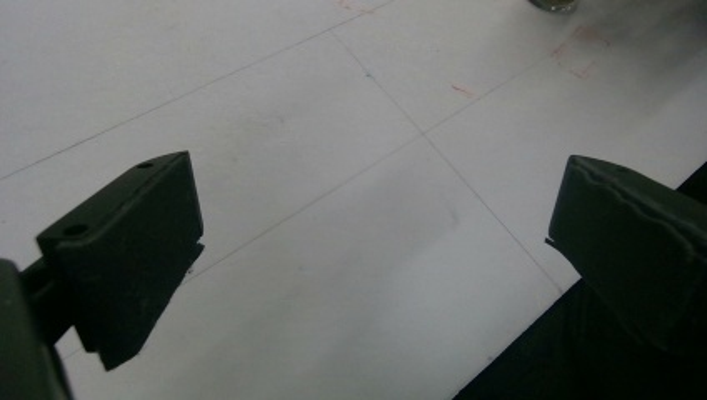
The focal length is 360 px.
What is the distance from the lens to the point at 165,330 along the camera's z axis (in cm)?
15.2

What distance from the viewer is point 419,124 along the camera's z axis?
0.206 metres

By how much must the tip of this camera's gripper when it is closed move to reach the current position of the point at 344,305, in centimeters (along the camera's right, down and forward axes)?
(-0.9, 5.2, 5.5)

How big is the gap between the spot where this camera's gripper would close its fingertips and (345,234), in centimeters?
7.2

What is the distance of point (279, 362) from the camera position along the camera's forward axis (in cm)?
15.1

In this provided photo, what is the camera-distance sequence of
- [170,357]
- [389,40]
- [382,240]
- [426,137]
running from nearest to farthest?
[170,357]
[382,240]
[426,137]
[389,40]

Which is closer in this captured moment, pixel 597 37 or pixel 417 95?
pixel 417 95

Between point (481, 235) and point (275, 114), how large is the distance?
12.7 centimetres

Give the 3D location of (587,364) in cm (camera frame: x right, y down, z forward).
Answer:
(10.5, 7.4, 16.2)

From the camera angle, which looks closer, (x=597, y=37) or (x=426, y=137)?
(x=426, y=137)

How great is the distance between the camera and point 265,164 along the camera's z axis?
0.613 ft

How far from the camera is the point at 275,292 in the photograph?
0.162 meters

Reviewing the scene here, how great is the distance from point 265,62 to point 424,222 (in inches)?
5.15

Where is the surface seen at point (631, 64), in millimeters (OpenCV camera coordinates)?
(187, -92, 242)

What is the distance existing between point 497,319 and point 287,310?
0.097 m

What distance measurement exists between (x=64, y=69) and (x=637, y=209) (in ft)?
0.854

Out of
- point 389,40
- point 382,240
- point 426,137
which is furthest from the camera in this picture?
point 389,40

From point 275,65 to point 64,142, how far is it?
4.59 inches

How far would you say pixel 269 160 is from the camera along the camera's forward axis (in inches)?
7.40

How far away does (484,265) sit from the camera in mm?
177

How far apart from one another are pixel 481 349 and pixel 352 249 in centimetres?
7.3

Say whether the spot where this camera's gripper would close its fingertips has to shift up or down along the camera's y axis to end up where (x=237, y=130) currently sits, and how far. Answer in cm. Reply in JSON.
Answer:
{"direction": "up", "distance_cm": 3.2}

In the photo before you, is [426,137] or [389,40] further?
[389,40]

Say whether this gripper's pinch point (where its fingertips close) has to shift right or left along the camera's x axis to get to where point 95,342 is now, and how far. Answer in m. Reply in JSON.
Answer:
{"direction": "left", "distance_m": 0.049}

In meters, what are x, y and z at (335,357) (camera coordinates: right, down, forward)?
(-0.008, 0.067, 0.154)

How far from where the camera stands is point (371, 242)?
0.578 feet

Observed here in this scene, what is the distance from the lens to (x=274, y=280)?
0.164 m
